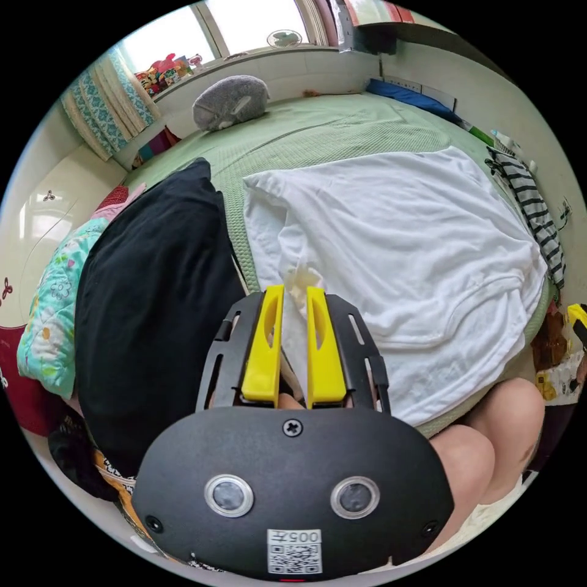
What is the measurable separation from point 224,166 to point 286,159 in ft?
0.561

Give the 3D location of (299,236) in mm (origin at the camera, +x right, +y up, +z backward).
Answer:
(5, 74, -200)

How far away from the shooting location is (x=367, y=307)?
0.602 feet

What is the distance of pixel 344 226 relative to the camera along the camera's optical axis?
8.31 inches

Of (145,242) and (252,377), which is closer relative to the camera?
(252,377)

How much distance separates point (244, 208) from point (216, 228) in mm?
114

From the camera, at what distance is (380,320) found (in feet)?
0.581

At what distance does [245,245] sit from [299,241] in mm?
88

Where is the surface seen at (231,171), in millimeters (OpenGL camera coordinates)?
(-151, 299, -324)

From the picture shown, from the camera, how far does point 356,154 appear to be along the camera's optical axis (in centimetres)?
28.1

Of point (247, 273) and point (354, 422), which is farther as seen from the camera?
point (247, 273)

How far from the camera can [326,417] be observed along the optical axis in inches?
1.92

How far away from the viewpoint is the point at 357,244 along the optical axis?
19.8 centimetres

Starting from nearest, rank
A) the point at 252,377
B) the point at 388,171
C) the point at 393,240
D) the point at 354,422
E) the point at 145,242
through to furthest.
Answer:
the point at 354,422, the point at 252,377, the point at 145,242, the point at 393,240, the point at 388,171

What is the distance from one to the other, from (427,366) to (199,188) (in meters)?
0.346

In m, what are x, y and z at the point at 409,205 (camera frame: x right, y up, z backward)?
(0.185, 0.149, -0.215)

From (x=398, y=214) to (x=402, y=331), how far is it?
0.170 meters

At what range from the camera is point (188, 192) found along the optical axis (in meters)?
0.164

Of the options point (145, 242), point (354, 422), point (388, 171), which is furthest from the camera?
point (388, 171)

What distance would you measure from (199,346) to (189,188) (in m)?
0.191

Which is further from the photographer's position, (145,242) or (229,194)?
(229,194)

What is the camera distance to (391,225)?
20.5 centimetres

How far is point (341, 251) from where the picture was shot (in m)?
0.192
